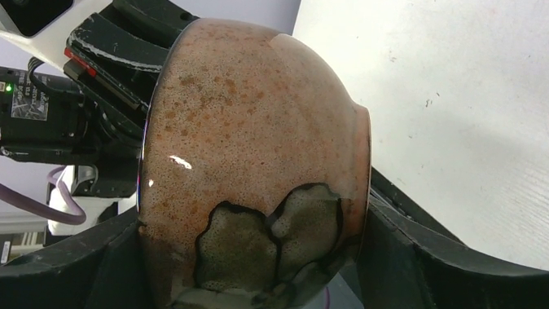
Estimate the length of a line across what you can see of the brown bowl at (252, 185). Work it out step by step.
True span: about 6.9 cm
Edge pixels: (141, 168), (368, 188)
Span in the image = sqrt((368 - 141)^2 + (188 - 168)^2) = 228 px
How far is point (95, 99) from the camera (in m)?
0.210
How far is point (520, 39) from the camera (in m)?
0.316
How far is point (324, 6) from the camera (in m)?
0.600
